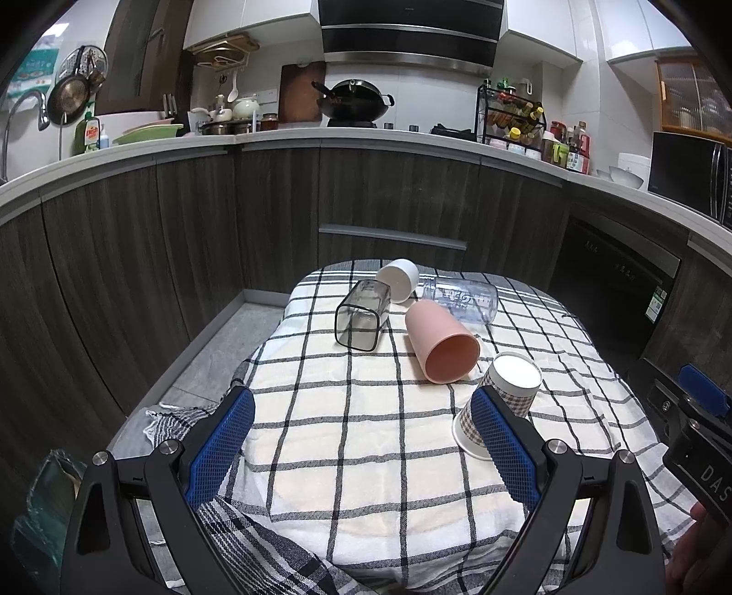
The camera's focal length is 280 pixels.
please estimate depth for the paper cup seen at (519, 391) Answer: about 199 millimetres
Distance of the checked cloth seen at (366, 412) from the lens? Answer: about 285 millimetres
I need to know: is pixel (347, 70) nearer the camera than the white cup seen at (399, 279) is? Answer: no
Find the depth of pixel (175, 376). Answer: about 852 millimetres
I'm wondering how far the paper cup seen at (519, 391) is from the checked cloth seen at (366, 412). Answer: about 157 millimetres
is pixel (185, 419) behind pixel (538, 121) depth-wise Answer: no
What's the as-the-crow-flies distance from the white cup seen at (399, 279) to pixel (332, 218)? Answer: about 696 millimetres
